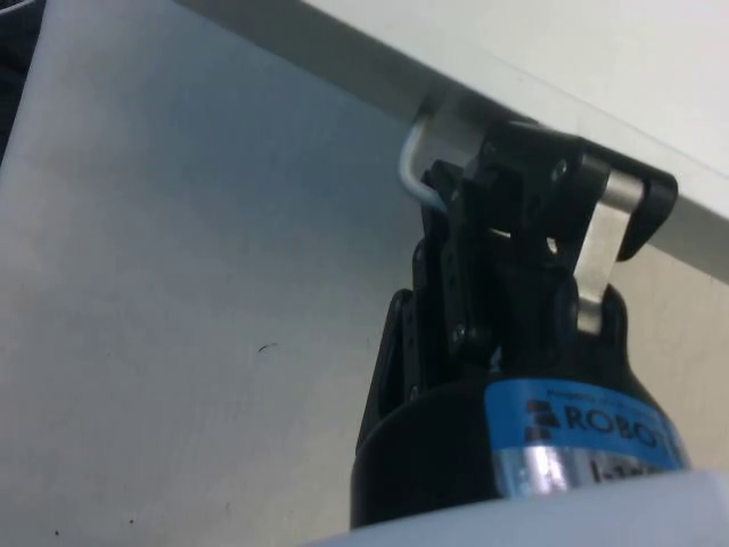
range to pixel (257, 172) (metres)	0.53
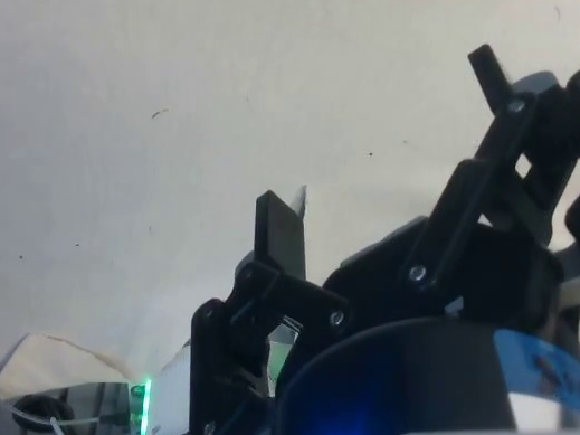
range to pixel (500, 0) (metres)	0.56
